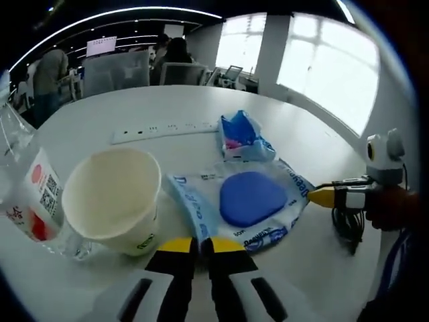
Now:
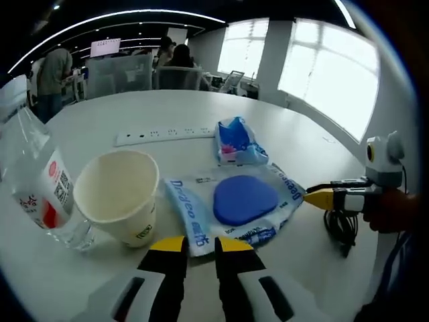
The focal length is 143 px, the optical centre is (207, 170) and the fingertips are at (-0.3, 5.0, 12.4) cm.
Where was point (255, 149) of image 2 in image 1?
[262, 143]
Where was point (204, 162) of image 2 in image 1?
[208, 157]
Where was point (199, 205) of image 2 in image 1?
[205, 205]
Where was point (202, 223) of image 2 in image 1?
[209, 224]
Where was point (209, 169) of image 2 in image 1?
[214, 165]
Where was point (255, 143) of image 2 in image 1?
[261, 138]
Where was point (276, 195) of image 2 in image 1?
[285, 192]
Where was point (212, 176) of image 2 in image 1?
[217, 172]
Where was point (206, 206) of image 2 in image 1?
[213, 205]
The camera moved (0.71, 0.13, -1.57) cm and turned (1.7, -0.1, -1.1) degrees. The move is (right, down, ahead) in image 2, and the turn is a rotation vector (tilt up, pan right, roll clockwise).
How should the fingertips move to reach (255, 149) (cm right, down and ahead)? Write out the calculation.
In image 1: (262, 143)
Lens distortion: small
Corrected for the turn = (262, 143) rotated by (-1.7, 0.1, 1.1) degrees = (262, 148)
Disparity in x = 262 - 255 = 7 px, too small to triangulate
Depth by eye ≈ 25.3 cm
Right of the camera ≈ 9.1 cm
Down from the camera ≈ -4.0 cm
From the fingertips = (right, down, depth) - fingertips = (9.1, -4.0, 25.3) - (-0.3, 5.0, 12.4) = (9.4, -9.0, 12.9) cm
If I closed now, would that point be between the fingertips? no
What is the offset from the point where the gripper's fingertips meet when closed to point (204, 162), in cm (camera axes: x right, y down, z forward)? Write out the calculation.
In image 1: (208, 157)
Lens distortion: small
Corrected for the turn = (208, 157) rotated by (-1.7, 0.1, 1.1) degrees = (208, 161)
Disparity in x = 208 - 204 = 4 px, too small to triangulate
Depth by eye ≈ 26.0 cm
Right of the camera ≈ -0.4 cm
Down from the camera ≈ -1.6 cm
From the fingertips = (right, down, depth) - fingertips = (-0.4, -1.6, 26.0) - (-0.3, 5.0, 12.4) = (-0.1, -6.6, 13.6) cm
If I closed now, would that point be between the fingertips? no
